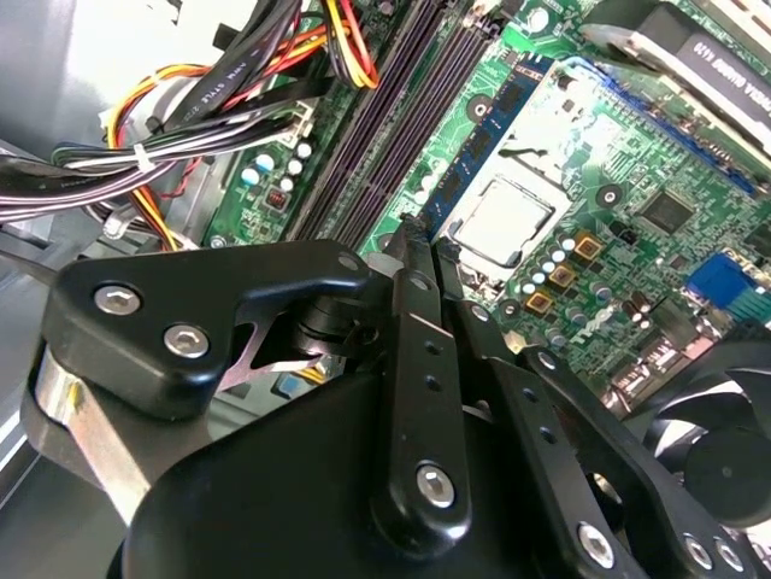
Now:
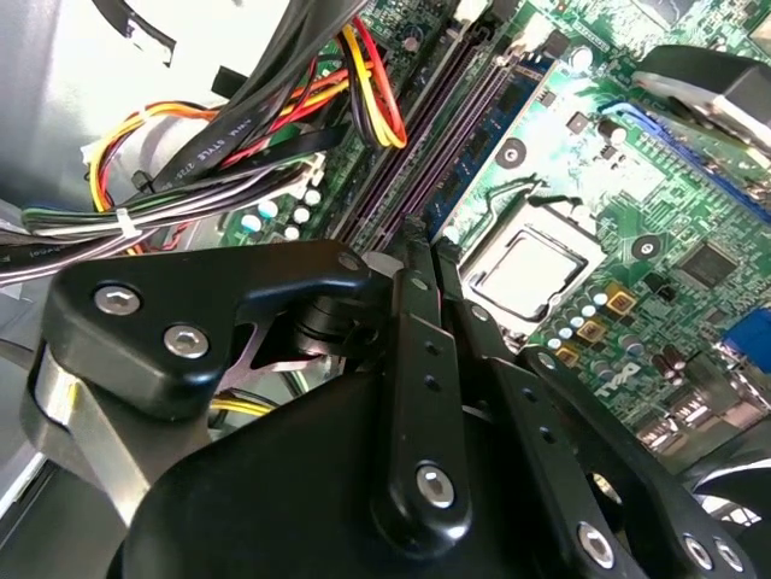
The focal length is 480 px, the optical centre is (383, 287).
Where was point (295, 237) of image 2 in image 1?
[289, 189]
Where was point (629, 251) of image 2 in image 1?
[593, 200]
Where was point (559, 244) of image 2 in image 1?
[529, 193]
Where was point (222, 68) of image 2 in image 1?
[221, 25]
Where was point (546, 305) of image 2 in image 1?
[519, 252]
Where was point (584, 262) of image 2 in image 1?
[552, 210]
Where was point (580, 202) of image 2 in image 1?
[545, 153]
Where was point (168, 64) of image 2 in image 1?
[175, 22]
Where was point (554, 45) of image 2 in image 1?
[509, 4]
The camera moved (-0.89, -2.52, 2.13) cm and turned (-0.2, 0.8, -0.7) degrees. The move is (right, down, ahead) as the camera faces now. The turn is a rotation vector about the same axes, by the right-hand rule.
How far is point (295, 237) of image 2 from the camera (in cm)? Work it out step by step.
In image 1: (289, 189)
Lens distortion: small
Without the rotation = (289, 189) rotated by (0.2, -0.8, 0.7) degrees = (283, 186)
Shift in y = 186 - 237 = -51 px
Pixels from centre = 186 - 287 = -101 px
Depth = (focal length · move down - pixels from centre · move ahead) / shift = (480 · (-2.52) - (-101) · 2.13) / (-51) = (-1209.6 - (-215.13)) / (-51) = -994.47 / (-51) = 19.5 cm
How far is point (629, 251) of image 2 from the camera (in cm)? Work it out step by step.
In image 1: (593, 200)
Lens distortion: small
Without the rotation = (593, 200) rotated by (0.2, -0.8, 0.7) degrees = (586, 201)
Shift in y = 201 - 251 = -50 px
Pixels from centre = 201 - 287 = -86 px
Depth = (focal length · move down - pixels from centre · move ahead) / shift = (480 · (-2.52) - (-86) · 2.13) / (-50) = (-1209.6 - (-183.18)) / (-50) = -1026.42 / (-50) = 20.5 cm
